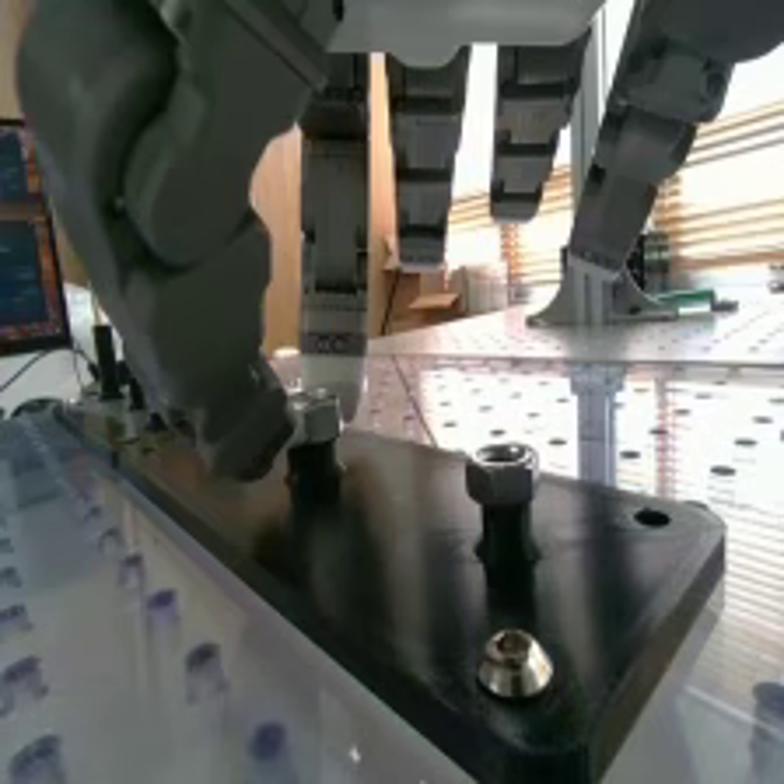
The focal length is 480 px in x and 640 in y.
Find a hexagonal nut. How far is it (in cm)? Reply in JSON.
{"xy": [498, 474], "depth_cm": 8.4}
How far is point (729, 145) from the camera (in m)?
2.124
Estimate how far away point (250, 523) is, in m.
0.118
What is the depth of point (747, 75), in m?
2.079
